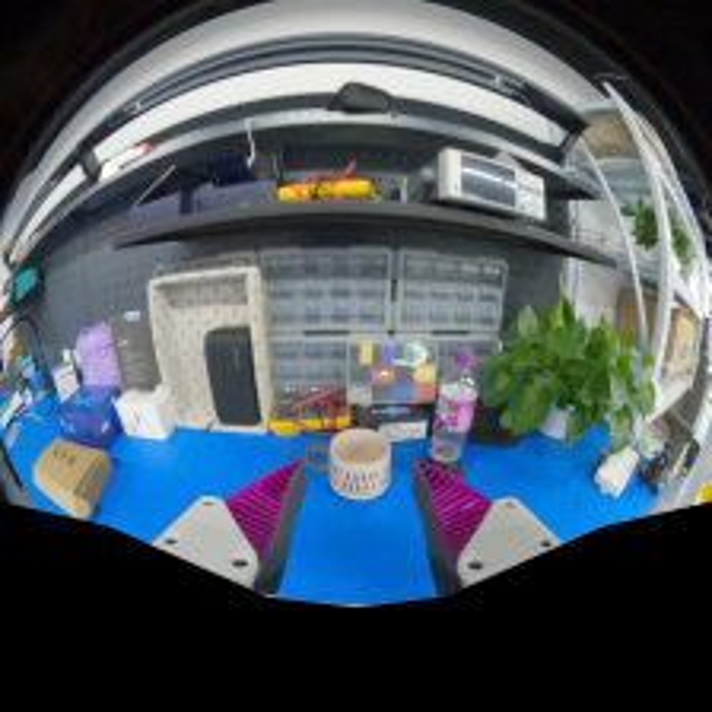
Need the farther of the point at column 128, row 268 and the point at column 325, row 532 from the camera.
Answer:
the point at column 128, row 268
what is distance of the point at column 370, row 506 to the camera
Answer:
approx. 39.4cm
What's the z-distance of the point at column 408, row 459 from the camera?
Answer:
approx. 50.4cm
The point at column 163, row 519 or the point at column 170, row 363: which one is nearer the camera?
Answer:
the point at column 163, row 519
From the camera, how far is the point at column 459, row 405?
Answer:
approx. 37.3cm
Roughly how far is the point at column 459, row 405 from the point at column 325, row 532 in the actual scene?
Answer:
approx. 26.9cm
